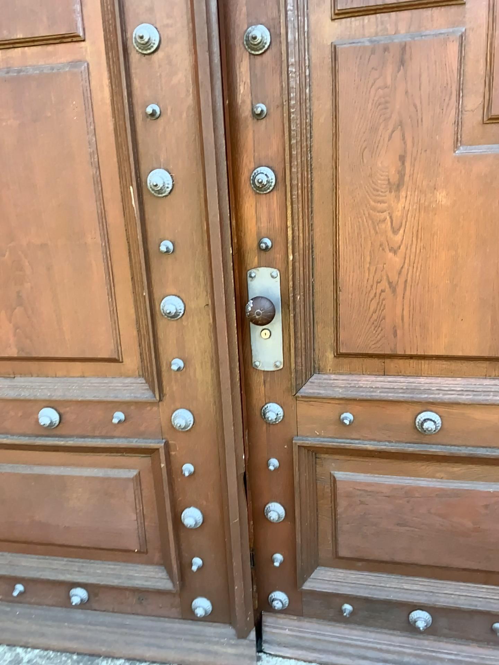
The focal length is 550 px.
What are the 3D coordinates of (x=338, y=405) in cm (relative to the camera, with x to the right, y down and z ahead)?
(23, 21, 143)

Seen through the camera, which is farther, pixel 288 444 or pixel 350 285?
pixel 288 444

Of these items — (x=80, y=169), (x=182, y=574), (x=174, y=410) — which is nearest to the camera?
(x=80, y=169)

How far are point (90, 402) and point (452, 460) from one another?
955mm

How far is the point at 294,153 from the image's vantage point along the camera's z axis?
4.24 feet

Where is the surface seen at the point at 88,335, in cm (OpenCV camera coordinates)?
(-42, 3, 146)

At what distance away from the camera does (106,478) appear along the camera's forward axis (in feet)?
5.17

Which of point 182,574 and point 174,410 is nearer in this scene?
point 174,410

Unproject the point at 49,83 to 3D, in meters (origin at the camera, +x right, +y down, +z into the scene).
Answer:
(-0.47, -0.57, 1.30)

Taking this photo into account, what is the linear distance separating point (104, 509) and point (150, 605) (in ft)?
1.08

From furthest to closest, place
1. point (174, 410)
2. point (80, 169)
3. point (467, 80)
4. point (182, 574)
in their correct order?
1. point (182, 574)
2. point (174, 410)
3. point (80, 169)
4. point (467, 80)

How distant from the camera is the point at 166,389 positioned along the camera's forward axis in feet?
4.78

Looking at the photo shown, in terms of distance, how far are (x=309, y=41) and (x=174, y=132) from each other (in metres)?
0.36

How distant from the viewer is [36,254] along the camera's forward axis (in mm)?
1423

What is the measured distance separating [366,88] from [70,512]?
1.39 meters

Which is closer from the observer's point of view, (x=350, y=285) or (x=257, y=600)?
(x=350, y=285)

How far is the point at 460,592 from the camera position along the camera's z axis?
1.49 m

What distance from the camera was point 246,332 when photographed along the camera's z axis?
4.73 feet

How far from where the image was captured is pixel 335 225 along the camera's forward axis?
4.36 feet

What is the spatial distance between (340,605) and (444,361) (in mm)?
787

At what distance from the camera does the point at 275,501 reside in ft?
5.10

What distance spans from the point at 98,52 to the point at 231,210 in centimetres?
46

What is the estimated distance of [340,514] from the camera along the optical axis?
152 cm
